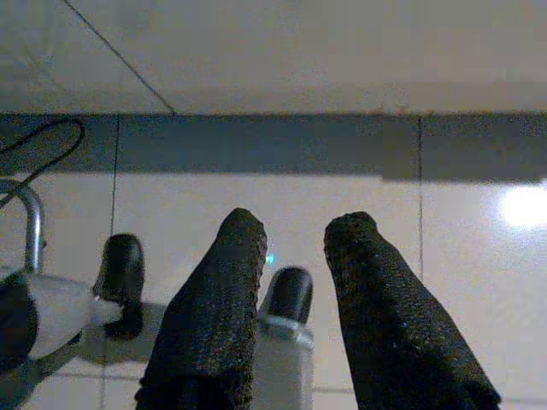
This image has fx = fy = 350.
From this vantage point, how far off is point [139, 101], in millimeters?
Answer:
approx. 520 mm
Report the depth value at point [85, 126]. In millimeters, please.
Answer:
approx. 648 mm
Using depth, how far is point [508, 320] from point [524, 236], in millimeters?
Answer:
approx. 145 mm
